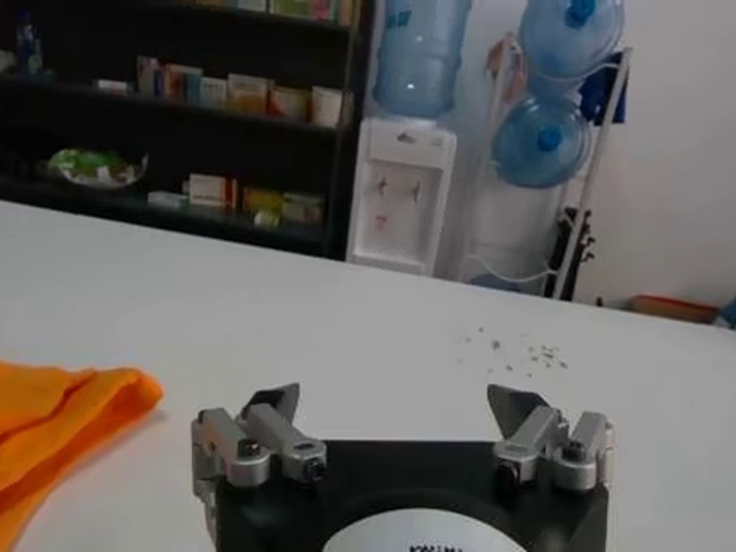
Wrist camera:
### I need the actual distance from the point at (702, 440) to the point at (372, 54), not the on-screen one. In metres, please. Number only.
1.6

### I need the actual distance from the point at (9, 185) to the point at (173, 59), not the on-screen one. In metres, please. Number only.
0.8

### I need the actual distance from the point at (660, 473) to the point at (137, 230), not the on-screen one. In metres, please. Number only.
0.7

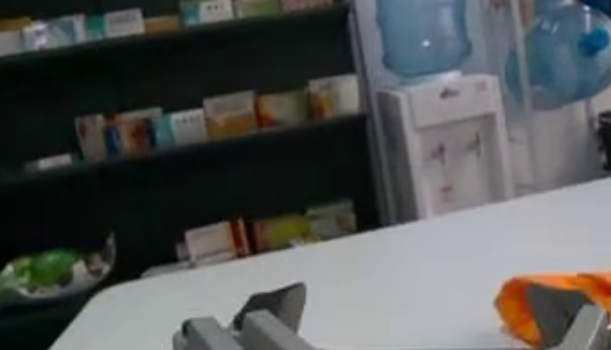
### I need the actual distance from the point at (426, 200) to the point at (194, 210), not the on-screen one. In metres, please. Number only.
0.7

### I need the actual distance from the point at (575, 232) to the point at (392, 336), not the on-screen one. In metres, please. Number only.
0.2

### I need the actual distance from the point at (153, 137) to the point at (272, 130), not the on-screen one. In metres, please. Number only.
0.4

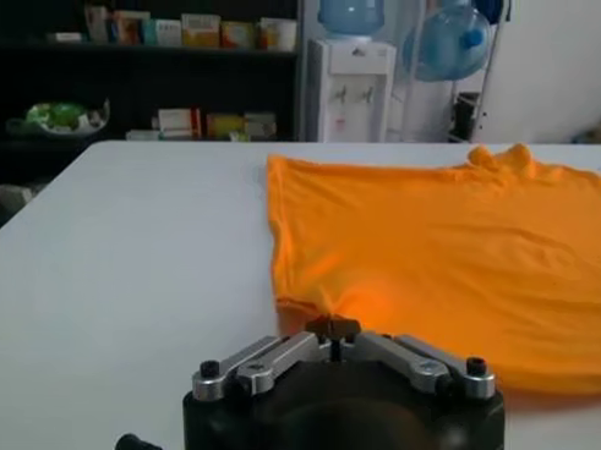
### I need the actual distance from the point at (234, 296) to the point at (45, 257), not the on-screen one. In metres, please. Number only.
0.2

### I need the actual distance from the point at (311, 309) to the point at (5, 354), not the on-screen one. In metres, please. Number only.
0.2

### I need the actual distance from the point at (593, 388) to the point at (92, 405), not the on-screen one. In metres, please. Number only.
0.3

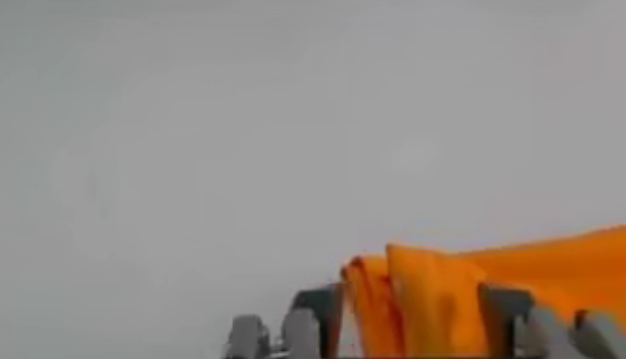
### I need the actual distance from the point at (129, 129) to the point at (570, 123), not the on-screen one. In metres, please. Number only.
0.3

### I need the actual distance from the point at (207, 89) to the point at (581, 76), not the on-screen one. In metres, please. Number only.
0.3

